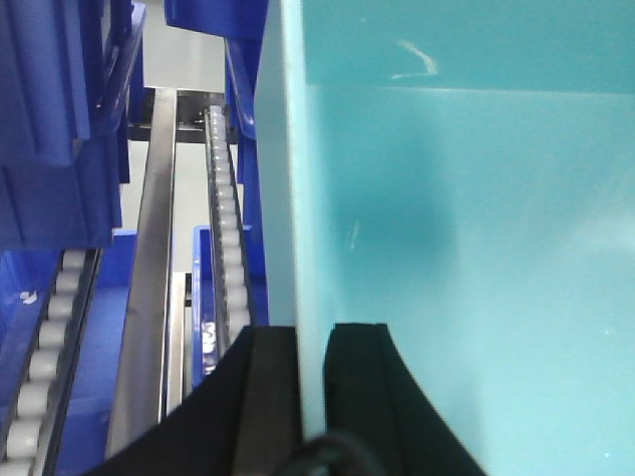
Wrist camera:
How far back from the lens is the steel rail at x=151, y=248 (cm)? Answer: about 53.5 cm
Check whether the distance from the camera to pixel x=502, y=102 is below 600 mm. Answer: yes
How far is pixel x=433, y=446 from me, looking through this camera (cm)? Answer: about 7.5 cm
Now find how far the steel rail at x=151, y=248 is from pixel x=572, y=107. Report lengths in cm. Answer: about 42.8 cm
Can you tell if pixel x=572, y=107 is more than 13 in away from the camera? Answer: no
